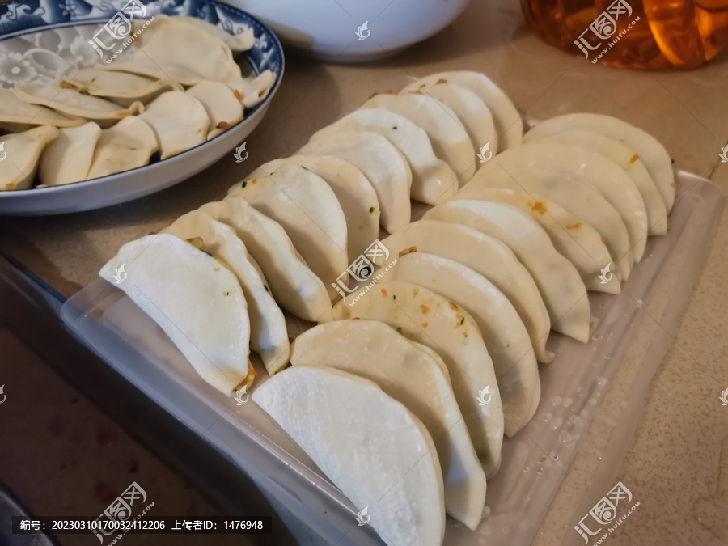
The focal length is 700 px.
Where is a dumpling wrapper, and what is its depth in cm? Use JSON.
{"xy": [410, 391], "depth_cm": 25.4}
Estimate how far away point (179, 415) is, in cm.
27.9
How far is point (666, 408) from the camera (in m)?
0.285
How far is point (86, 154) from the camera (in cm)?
33.3
